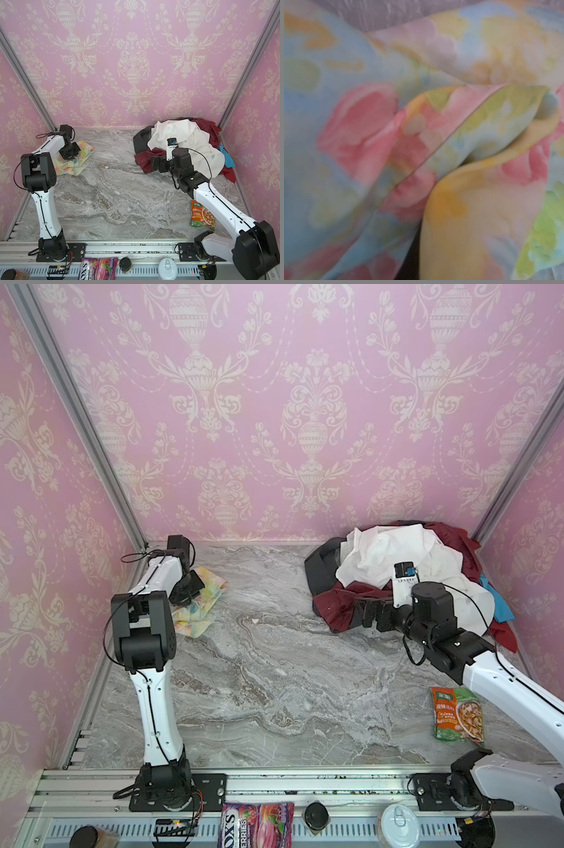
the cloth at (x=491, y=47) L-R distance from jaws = right 2.4 centimetres
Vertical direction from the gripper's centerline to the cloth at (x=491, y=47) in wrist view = up
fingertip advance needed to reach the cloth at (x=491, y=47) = 2.8 centimetres
